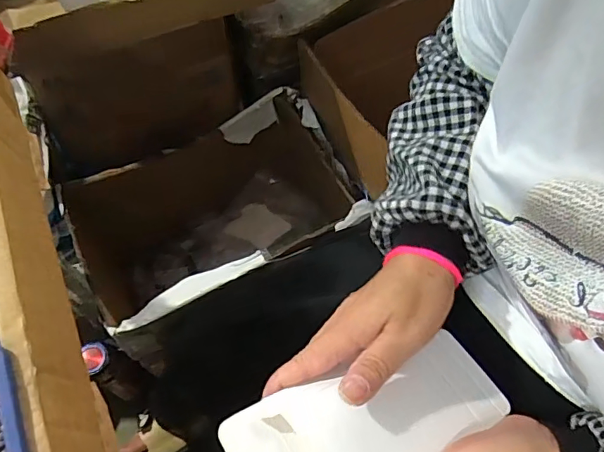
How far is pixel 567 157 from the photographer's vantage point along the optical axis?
0.764 feet

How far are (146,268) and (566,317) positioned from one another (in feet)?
3.019

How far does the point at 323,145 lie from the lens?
82.3 centimetres

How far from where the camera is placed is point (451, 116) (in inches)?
13.47

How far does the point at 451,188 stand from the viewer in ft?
1.041

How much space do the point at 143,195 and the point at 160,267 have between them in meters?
0.241

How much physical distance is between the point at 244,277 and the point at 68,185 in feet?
1.095

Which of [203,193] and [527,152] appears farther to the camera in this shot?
[203,193]

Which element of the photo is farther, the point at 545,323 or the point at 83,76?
the point at 83,76

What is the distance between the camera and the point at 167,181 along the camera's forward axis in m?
0.856

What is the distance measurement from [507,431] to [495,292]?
10.8 cm

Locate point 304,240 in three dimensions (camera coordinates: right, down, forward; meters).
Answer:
(0.004, 0.022, 0.723)

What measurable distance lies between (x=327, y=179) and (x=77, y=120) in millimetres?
422

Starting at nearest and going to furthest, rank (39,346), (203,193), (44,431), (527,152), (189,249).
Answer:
1. (44,431)
2. (39,346)
3. (527,152)
4. (203,193)
5. (189,249)

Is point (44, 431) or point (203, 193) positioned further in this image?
point (203, 193)

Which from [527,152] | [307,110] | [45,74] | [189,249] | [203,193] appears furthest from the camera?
[189,249]

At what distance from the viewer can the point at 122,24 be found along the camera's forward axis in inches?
22.84

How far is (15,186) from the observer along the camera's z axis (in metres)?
0.281

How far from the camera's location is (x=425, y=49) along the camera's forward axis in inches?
15.51

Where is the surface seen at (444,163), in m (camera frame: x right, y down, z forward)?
(0.095, -0.042, 0.326)

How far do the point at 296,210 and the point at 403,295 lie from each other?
62.6 centimetres

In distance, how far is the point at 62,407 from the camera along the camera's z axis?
0.217m

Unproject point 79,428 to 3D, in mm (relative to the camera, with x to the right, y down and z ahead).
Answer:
(-101, 92, 223)
